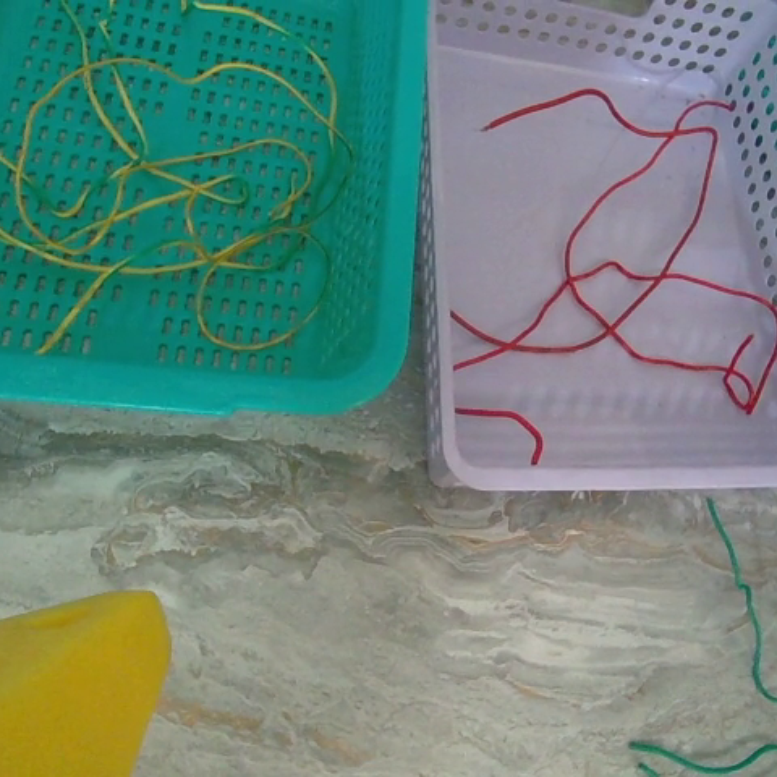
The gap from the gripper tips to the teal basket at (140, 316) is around 30.5 centimeters.
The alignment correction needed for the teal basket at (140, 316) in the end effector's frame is 17.9 centimeters left and 3.6 centimeters down.
